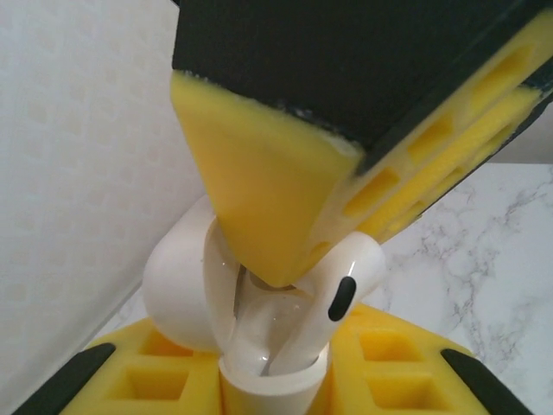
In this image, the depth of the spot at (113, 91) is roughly 52.7 cm.
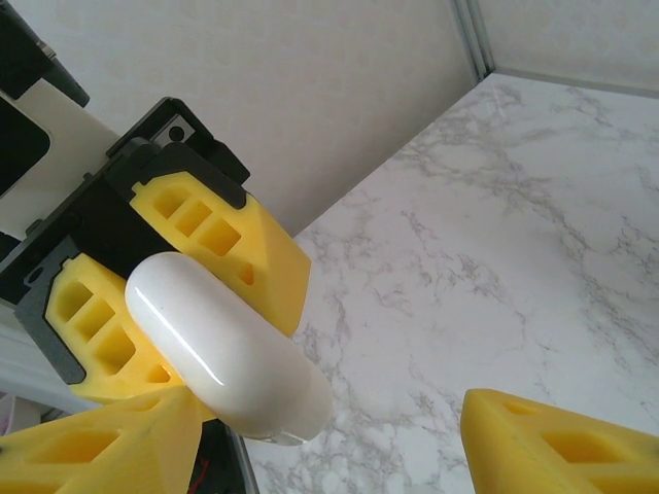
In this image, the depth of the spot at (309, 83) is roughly 69.7 cm.
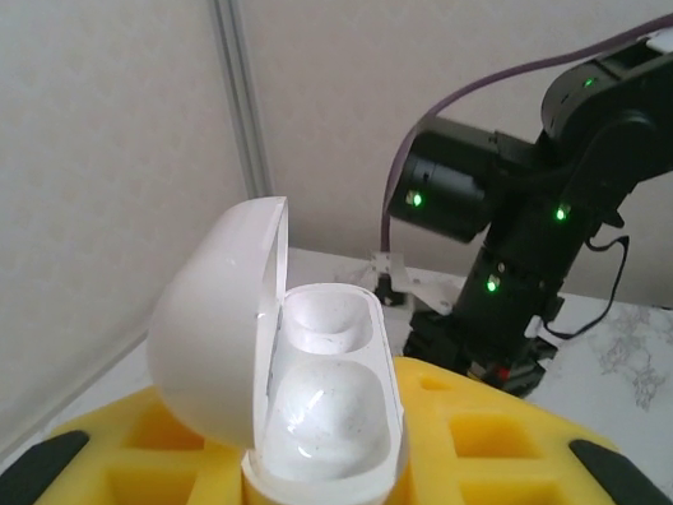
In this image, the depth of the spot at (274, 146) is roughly 87.5 cm.
